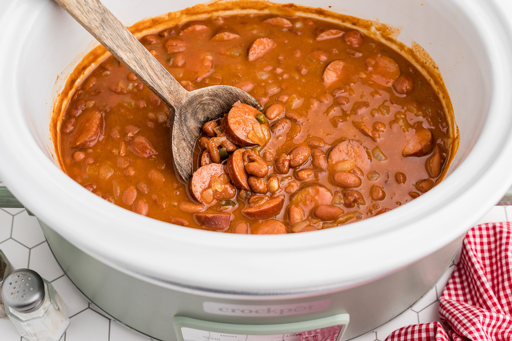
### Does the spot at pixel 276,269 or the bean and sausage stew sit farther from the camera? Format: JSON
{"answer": "bean and sausage stew"}

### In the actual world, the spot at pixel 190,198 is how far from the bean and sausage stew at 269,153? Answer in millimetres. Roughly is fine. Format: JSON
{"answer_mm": 64}

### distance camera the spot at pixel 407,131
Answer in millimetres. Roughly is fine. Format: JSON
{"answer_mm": 457}

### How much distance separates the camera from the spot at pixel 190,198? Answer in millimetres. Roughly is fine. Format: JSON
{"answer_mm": 429}

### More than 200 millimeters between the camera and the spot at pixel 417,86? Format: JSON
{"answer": true}

